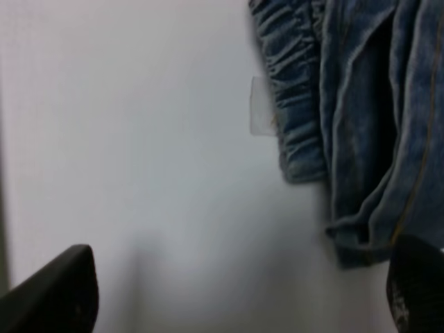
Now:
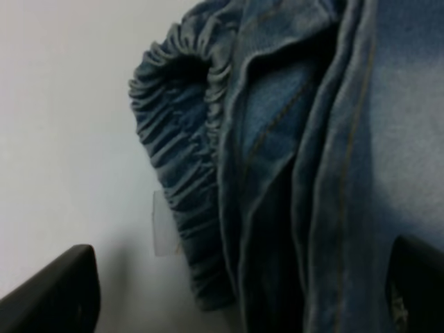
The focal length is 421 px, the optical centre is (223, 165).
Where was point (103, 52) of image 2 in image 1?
out of view
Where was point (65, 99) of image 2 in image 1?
out of view
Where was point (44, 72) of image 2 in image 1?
out of view
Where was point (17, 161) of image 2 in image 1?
[146, 29]
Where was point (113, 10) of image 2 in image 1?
out of view
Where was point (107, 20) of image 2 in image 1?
out of view
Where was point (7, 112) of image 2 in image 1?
out of view
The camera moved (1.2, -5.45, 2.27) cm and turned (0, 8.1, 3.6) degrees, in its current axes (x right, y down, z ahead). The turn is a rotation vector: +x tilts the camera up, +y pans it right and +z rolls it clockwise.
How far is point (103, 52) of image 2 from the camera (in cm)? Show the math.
Same point in image 1: out of view, so can't triangulate
Depth by eye ≈ 17.2 cm
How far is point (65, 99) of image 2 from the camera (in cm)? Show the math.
Same point in image 1: out of view, so can't triangulate
Depth by eye ≈ 16.4 cm
